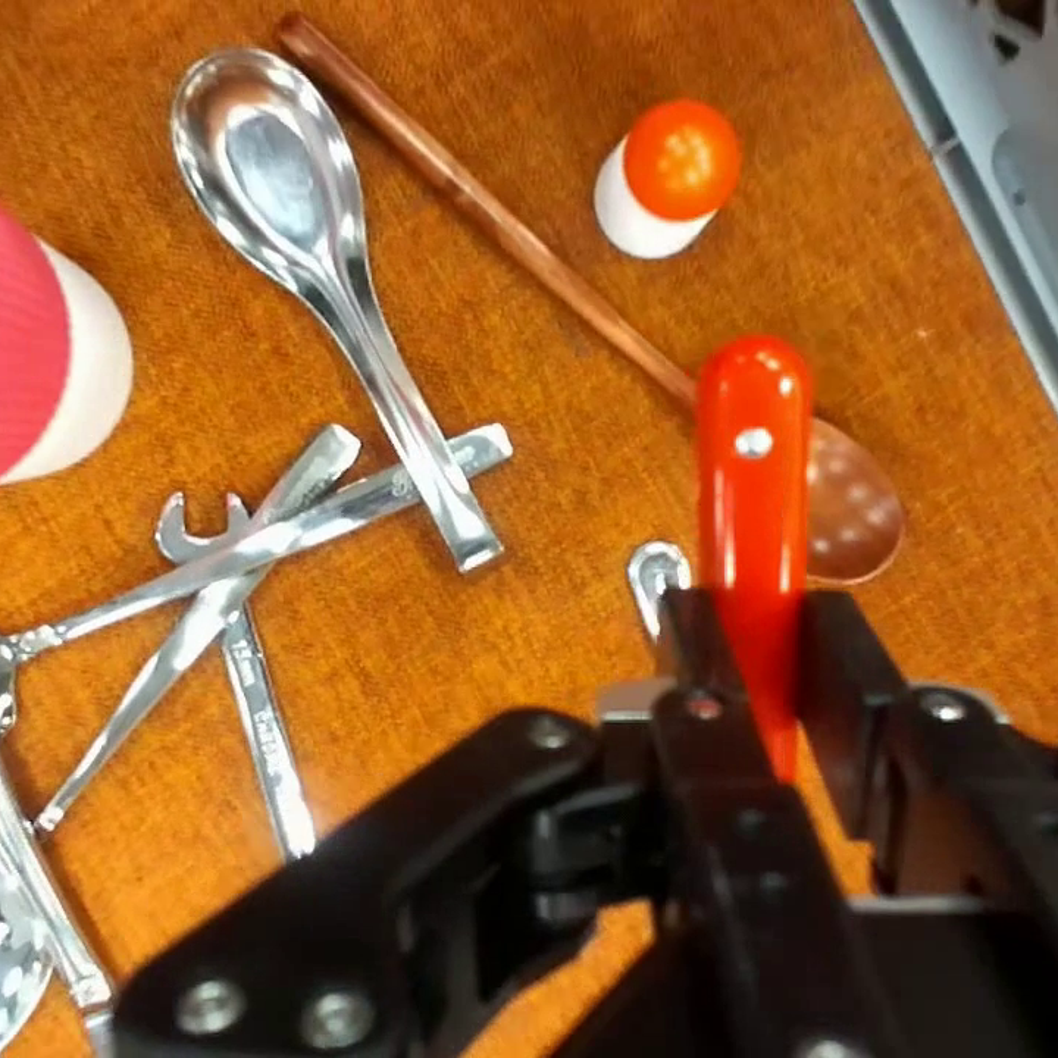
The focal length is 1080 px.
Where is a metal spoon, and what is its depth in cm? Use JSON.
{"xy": [260, 149], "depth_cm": 28.8}
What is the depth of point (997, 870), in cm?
9.5
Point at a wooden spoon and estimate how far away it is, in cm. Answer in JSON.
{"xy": [855, 512], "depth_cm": 31.6}
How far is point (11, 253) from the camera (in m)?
0.22
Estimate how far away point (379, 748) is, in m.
0.33
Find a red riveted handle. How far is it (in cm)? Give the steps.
Location: (751, 387)
Edge pixels: (703, 559), (804, 559)
Apparent span = 804 − 703 = 101 px
Physical span ≈ 1.5 cm
Depth = focal length × physical span / apparent span = 1080 × 1.5 / 101 = 16.0 cm
